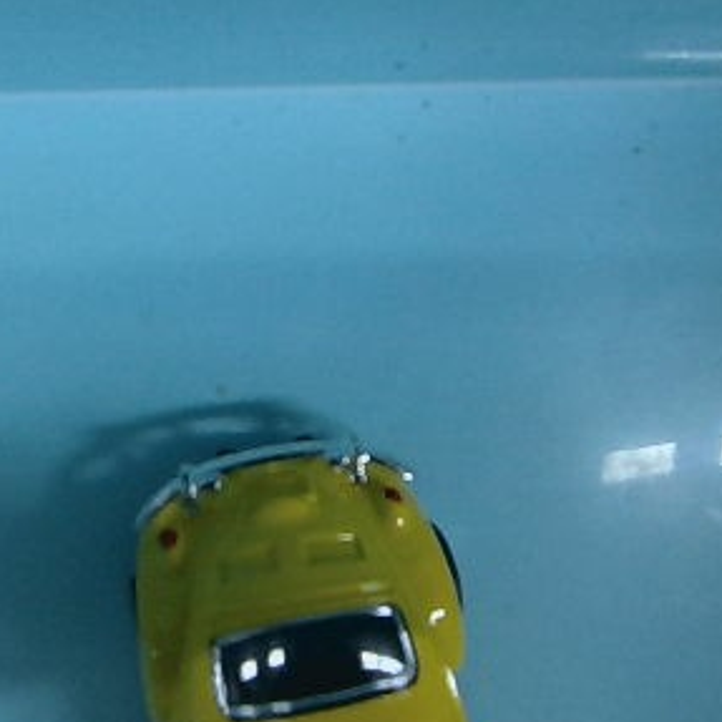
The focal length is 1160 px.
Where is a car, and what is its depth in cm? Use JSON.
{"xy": [298, 594], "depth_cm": 15.0}
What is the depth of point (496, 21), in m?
0.141
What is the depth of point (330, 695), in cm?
14.5
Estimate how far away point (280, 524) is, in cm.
15.6
